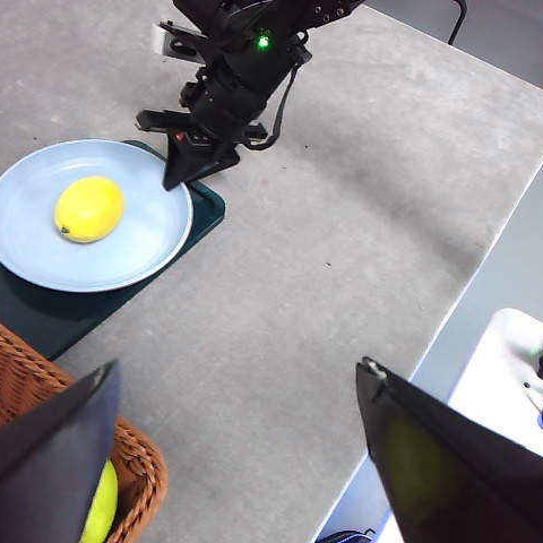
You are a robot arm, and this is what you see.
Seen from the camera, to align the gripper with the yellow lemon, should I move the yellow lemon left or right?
right

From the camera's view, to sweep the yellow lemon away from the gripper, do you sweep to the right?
no

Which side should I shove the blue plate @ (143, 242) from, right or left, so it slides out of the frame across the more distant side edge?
left

